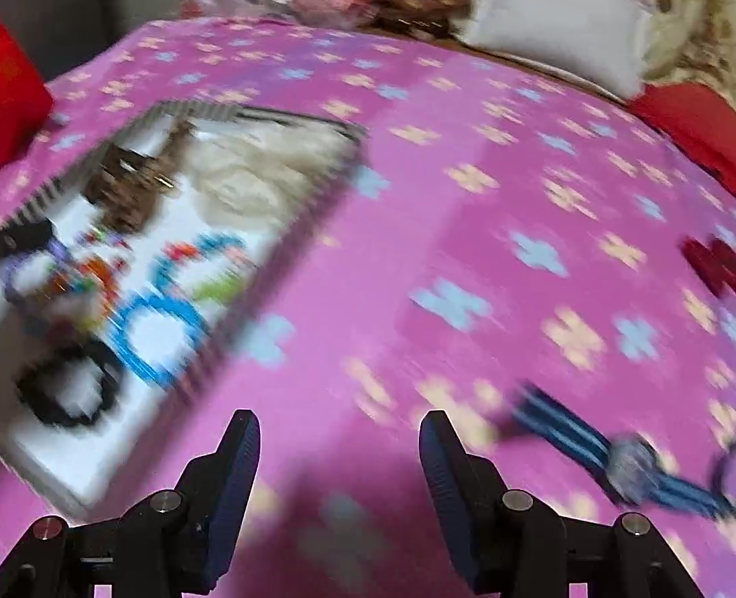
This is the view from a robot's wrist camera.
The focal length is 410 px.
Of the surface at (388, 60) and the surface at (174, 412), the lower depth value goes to the surface at (174, 412).
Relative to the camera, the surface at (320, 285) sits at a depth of 25.2 centimetres.
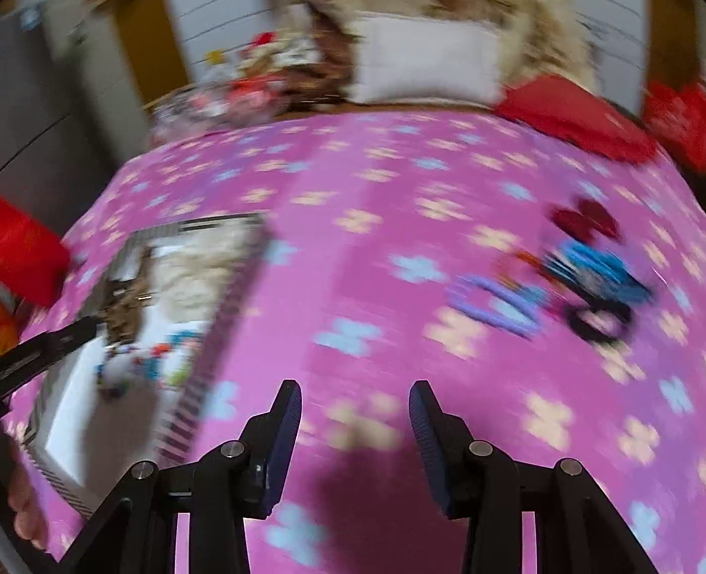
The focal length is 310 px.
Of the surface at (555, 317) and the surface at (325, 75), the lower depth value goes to the surface at (555, 317).
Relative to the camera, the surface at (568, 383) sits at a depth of 18.4 centimetres.
